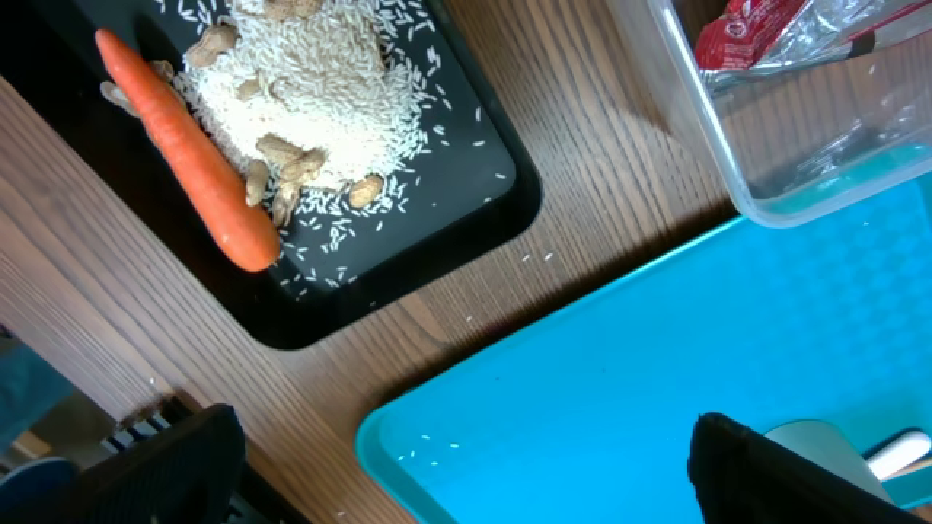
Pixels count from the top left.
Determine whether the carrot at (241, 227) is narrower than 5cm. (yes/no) yes
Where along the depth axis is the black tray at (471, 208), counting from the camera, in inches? About 11.0in from the camera.
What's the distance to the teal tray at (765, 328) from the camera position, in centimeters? Roughly 31.1cm from the viewpoint.
